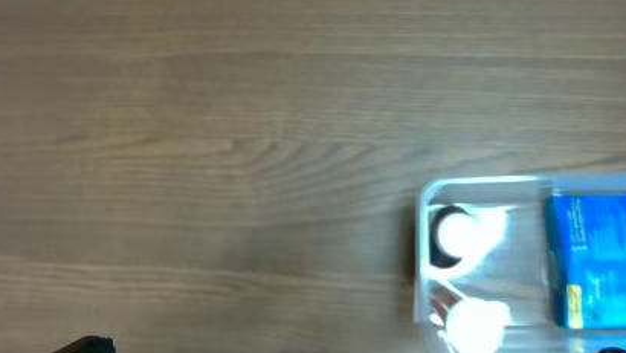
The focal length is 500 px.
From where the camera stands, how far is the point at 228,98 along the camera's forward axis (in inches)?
19.03

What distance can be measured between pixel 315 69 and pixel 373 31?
68mm

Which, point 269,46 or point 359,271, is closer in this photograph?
point 359,271

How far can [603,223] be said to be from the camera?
399mm

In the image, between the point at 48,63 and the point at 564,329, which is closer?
the point at 564,329

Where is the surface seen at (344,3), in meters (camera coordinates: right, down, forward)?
(0.032, -0.168, 0.489)

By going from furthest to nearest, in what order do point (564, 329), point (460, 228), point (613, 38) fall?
1. point (613, 38)
2. point (564, 329)
3. point (460, 228)

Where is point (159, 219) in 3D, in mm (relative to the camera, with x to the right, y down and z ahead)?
(-141, 40, 471)

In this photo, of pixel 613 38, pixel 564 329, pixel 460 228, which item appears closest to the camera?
pixel 460 228

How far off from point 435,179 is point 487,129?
69 millimetres

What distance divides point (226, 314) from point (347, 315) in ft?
0.357

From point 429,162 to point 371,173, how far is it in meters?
0.055

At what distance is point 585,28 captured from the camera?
1.517 feet

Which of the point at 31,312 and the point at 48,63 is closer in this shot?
the point at 31,312

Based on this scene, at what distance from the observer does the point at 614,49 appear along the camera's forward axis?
456mm

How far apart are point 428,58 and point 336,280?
8.92 inches

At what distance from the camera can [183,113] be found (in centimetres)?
48.5

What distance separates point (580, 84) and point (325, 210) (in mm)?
270

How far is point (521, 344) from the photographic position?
422 mm

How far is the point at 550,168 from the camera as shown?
44.4 cm

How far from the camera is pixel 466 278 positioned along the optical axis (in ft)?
1.429

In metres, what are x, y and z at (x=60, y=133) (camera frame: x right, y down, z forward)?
(-0.240, -0.040, 0.493)

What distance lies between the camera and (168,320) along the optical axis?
1.493ft
